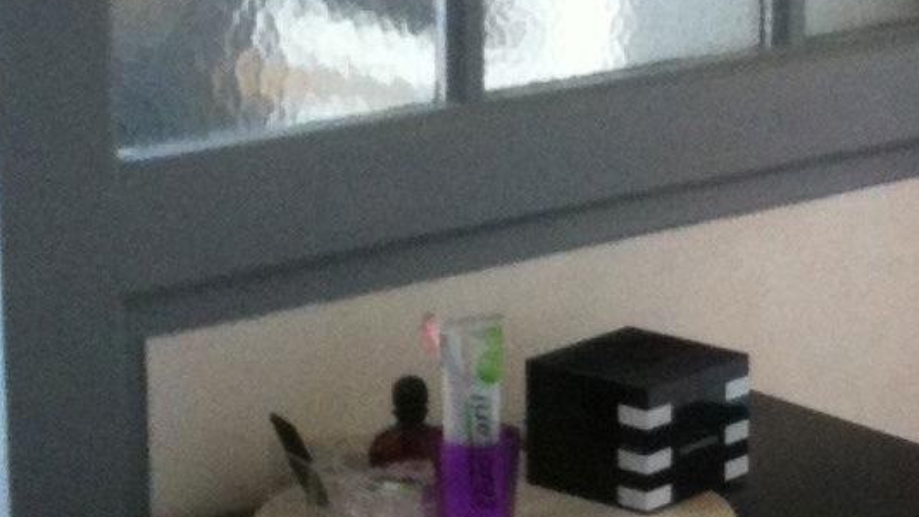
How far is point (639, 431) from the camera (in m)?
2.802
